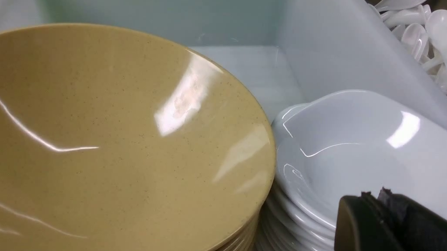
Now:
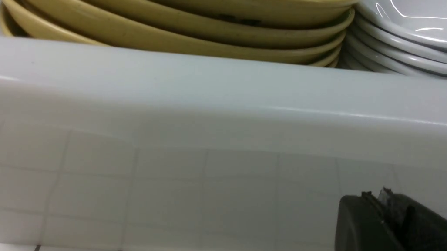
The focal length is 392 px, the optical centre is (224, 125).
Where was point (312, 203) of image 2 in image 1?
out of view
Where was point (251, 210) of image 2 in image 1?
out of view
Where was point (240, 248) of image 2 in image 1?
out of view
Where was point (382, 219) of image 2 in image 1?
on the gripper
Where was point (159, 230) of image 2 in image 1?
out of view
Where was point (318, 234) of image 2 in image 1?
out of view
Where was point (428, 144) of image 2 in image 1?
out of view
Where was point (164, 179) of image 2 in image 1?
out of view
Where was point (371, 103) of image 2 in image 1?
out of view
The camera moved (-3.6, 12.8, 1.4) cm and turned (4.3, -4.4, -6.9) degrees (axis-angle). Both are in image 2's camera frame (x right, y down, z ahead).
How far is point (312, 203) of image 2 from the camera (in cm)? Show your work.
In image 1: out of view, so can't triangulate
Estimated depth: about 19.3 cm
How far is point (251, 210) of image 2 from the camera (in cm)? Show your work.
In image 1: out of view, so can't triangulate
Estimated depth: about 20.0 cm
